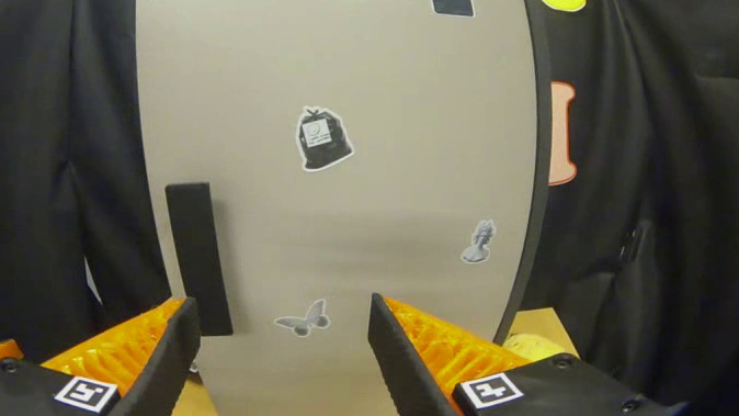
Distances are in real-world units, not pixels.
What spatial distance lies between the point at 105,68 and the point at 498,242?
1135 millimetres

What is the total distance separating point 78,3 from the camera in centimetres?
65.9

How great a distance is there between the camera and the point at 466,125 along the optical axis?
292 millimetres

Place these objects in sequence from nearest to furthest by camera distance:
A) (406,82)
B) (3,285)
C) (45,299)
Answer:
(406,82), (3,285), (45,299)

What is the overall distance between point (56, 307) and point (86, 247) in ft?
0.91

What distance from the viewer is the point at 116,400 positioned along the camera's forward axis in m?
0.06

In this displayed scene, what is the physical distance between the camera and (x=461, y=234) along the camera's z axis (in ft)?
1.08

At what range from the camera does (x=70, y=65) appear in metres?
0.72

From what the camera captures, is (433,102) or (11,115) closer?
(433,102)

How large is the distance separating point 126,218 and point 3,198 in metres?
0.41

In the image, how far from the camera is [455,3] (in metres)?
0.25

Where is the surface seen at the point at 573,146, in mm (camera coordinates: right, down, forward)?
(597, -163, 868)

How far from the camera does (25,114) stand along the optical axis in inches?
24.30

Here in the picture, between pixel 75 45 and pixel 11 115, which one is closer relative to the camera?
pixel 11 115

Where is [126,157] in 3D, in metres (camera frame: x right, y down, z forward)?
(-0.706, -0.151, 0.835)

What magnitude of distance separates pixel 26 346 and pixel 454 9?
133.7 centimetres

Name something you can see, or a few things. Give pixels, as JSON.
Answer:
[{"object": "door", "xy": [334, 137]}]

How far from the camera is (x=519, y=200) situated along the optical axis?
1.084 ft
